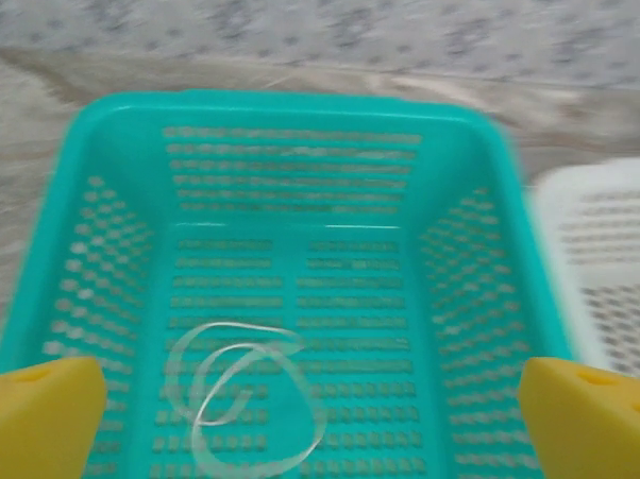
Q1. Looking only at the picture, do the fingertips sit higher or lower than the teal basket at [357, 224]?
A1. Lower

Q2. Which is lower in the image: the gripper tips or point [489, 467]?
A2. Point [489, 467]

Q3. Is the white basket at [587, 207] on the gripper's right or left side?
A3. Right

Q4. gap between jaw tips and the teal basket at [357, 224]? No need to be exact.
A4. 24 cm

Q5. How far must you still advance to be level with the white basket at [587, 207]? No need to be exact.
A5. 18 cm

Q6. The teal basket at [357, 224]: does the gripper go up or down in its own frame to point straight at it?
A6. Down

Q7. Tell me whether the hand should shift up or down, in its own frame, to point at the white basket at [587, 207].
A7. Down

